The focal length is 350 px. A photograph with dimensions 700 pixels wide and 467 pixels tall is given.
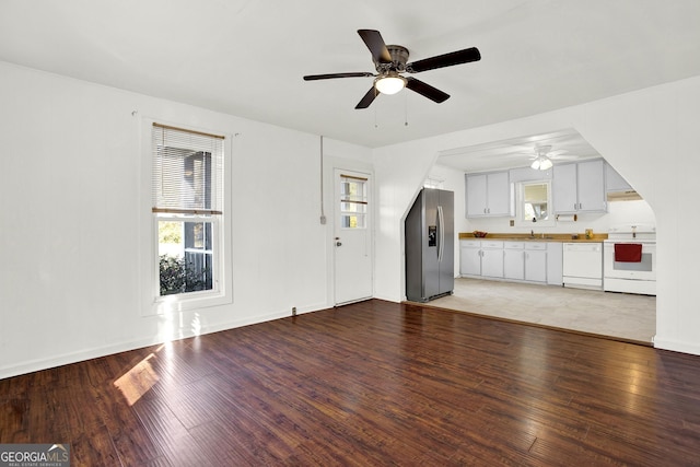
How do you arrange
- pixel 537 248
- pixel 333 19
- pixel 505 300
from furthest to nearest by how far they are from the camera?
pixel 537 248 > pixel 505 300 > pixel 333 19

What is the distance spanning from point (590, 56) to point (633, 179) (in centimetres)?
149

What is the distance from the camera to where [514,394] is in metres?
2.49

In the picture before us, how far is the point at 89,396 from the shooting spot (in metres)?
2.48

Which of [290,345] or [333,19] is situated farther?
[290,345]

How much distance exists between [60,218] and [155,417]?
2.03 metres

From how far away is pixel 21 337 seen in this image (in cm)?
287

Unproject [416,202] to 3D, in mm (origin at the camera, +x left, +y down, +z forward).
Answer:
(-1077, -498, 5641)

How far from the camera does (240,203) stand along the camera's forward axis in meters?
4.21

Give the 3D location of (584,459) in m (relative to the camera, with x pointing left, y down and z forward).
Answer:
(-1.20, 1.16, 1.78)

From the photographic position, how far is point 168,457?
71.7 inches

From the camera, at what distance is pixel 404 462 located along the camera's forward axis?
178 cm

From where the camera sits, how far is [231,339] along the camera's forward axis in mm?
3754

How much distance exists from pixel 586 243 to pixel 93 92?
7.60 meters

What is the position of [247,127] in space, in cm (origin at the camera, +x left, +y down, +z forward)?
(127, -132, 430)

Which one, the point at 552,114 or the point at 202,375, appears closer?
the point at 202,375

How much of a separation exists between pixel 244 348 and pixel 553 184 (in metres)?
6.71

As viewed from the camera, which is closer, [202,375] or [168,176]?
[202,375]

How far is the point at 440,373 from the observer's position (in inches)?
113

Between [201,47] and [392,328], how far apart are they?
338 cm

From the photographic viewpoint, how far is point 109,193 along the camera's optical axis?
330 centimetres

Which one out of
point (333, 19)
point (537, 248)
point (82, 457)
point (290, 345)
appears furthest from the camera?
point (537, 248)

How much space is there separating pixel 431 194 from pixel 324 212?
72.0 inches
